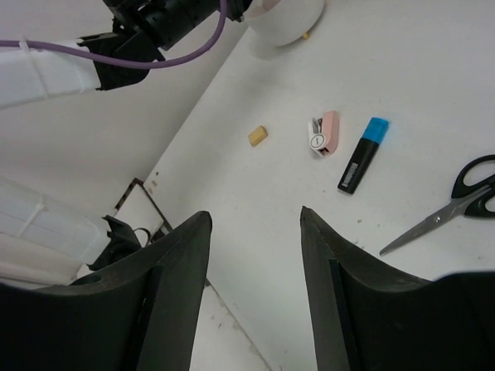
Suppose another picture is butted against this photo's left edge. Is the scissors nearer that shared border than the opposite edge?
no
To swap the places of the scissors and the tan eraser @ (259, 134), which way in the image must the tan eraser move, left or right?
right
